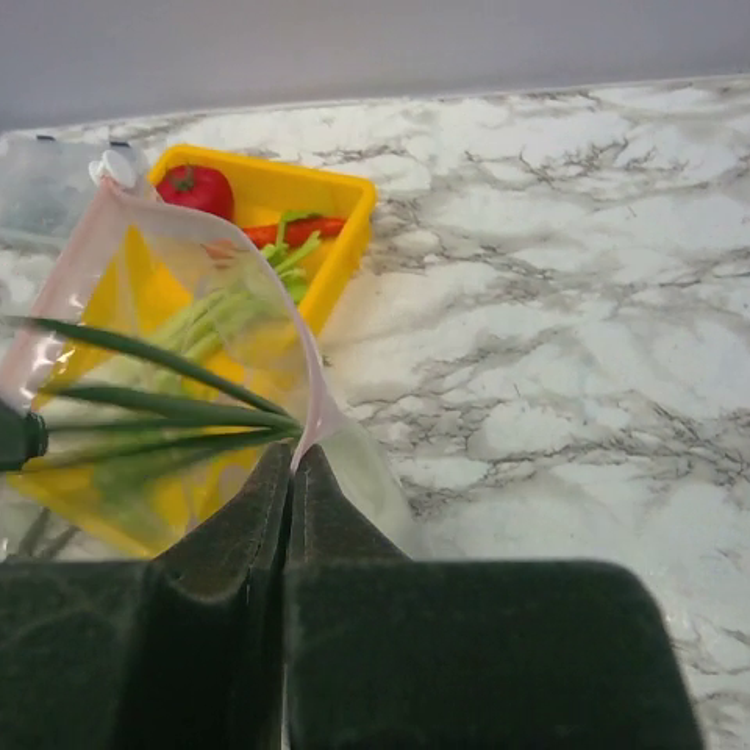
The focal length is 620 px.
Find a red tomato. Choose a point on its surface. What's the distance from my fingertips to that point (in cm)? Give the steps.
Where the fingertips would meet: at (297, 459), depth ~ 14.9 cm
Red tomato: at (202, 188), depth ~ 59.7 cm
Ahead = object depth - fingertip depth = 59.7 - 14.9 = 44.8 cm
Right of the fingertips ~ -11.1 cm
Down from the fingertips ~ -20.5 cm
Distance = sqrt(ahead**2 + right**2 + down**2) = sqrt(44.8**2 + (-11.1)**2 + (-20.5)**2) = 50.5 cm
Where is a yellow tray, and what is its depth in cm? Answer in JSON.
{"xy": [267, 188], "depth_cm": 60.9}
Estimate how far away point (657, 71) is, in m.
0.59
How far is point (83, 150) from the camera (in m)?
0.72
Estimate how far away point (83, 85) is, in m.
0.76
